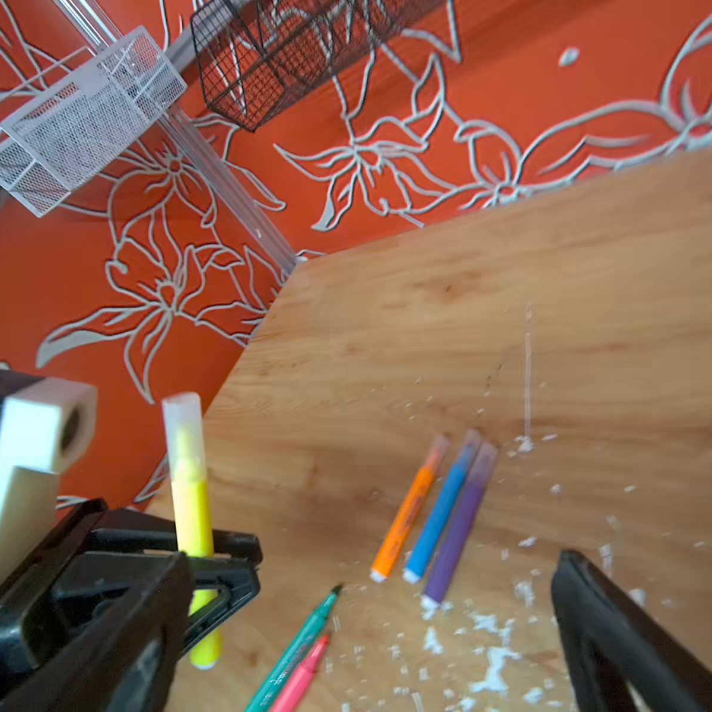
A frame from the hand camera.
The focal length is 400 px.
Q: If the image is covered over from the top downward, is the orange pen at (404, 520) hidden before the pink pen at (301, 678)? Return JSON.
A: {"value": "yes"}
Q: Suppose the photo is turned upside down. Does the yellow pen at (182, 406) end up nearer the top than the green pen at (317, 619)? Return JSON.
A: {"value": "no"}
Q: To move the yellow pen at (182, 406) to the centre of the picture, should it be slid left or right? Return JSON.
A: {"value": "right"}
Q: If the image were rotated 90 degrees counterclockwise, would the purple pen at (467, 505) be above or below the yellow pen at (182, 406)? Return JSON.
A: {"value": "above"}
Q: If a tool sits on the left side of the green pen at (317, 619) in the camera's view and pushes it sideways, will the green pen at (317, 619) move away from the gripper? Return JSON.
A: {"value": "no"}
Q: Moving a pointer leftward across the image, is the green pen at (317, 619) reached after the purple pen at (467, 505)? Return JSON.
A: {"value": "yes"}
